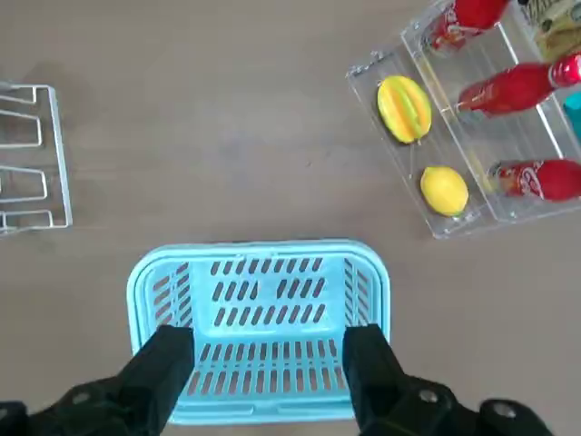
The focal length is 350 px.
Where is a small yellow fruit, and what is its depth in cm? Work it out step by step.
Location: (445, 191)
Edge pixels: (444, 166), (444, 215)
Span in the image = 215 − 166 = 49 px
Actual span ≈ 7.5 cm
Distance from the camera = focal length × actual span / span in the image = 350 × 7.5 / 49 = 53.6 cm
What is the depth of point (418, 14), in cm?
54.9
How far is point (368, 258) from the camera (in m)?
0.423
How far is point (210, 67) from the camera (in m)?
0.557
